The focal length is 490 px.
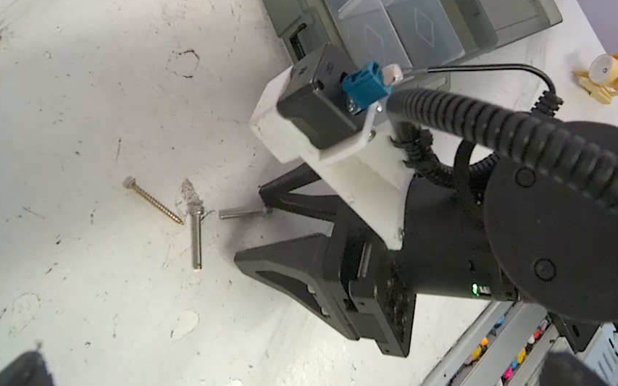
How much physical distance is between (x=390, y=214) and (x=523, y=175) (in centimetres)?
8.1

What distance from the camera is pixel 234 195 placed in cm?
32.8

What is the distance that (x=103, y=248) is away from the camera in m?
0.283

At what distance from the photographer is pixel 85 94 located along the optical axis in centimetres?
29.0

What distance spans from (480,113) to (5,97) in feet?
0.845

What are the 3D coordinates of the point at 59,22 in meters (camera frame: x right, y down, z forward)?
(-0.154, -0.099, 0.288)

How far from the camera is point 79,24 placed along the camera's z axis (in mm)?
294

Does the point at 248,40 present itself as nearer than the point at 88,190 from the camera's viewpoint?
No

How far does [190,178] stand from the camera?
1.033ft

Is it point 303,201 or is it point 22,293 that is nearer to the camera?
point 22,293

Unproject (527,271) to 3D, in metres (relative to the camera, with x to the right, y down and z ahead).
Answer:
(0.067, 0.021, 0.159)

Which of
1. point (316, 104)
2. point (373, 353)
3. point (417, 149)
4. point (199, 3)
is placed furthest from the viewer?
point (373, 353)

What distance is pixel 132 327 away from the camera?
0.933 ft

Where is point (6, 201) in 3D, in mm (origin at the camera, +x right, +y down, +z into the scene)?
(-160, 3, 262)

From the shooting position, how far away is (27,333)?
259mm

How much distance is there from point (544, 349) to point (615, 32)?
460 millimetres

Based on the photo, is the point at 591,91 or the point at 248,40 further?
the point at 591,91

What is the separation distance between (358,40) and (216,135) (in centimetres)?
14.1

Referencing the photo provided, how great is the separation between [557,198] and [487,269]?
8.3cm

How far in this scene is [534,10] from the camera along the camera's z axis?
1.841 feet

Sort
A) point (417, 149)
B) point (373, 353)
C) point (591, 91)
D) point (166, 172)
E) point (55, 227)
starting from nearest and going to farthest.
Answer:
point (417, 149)
point (55, 227)
point (166, 172)
point (373, 353)
point (591, 91)

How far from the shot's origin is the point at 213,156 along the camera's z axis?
325mm

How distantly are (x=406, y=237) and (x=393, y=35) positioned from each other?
0.171 metres
